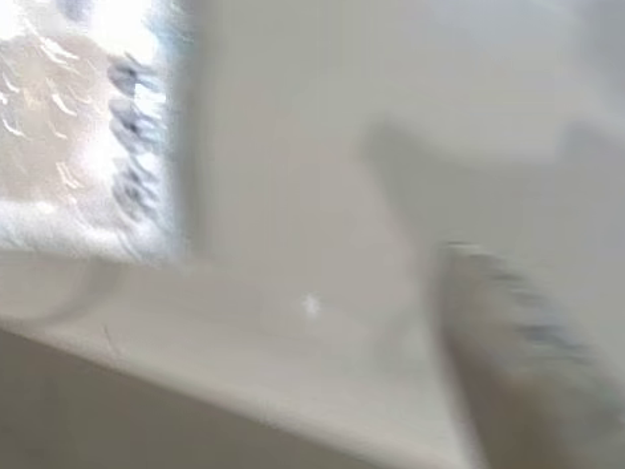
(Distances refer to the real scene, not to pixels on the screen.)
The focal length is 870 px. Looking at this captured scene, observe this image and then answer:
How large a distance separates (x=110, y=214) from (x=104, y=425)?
0.290 ft

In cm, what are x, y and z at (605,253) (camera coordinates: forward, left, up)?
(40.2, -12.1, -0.9)

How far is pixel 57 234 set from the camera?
1.073 feet

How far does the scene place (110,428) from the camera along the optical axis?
34.6 cm

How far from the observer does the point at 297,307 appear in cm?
39.2

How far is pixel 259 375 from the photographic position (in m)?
0.401

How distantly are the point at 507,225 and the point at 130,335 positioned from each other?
0.550 feet

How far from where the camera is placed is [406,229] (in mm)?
386

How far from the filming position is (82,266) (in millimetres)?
371

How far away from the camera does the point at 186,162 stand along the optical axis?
36.3cm

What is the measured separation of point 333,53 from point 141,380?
16.3 cm

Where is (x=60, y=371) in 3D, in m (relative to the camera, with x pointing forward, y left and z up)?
(0.365, 0.108, -0.059)

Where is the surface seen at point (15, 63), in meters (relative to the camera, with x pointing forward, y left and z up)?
(0.303, 0.105, 0.062)

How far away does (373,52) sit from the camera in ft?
1.177

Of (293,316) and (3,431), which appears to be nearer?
(3,431)

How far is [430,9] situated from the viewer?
1.168 feet

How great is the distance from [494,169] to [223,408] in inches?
6.12

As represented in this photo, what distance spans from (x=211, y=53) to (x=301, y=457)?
0.591 feet

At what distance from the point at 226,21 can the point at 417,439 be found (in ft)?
0.694
